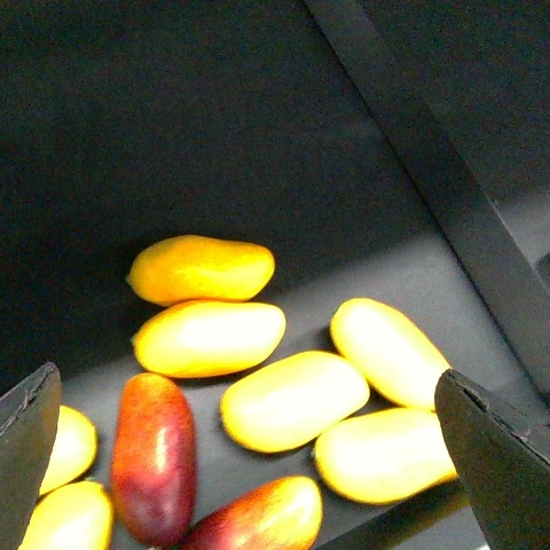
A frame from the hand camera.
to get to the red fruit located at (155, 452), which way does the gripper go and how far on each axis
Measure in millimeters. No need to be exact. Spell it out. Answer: Left: forty-five millimetres, down: one hundred eighty-two millimetres, forward: one hundred thirty millimetres.
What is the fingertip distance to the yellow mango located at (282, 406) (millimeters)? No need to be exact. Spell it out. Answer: Two hundred forty-five millimetres.
